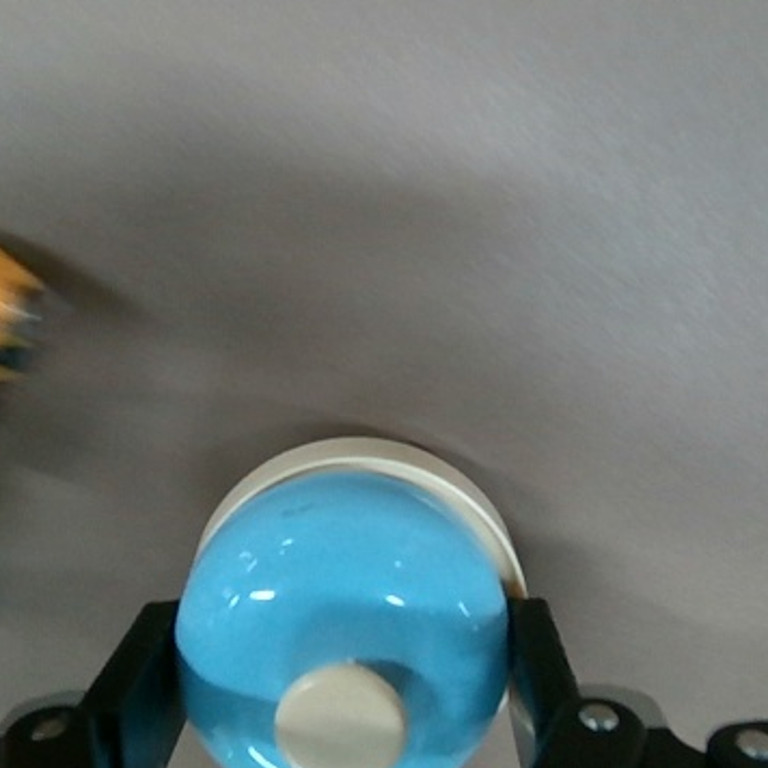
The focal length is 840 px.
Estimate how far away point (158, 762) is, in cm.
13.6
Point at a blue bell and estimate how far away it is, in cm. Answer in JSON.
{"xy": [341, 656], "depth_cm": 12.4}
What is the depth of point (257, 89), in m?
0.159
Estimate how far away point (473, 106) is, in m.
0.160
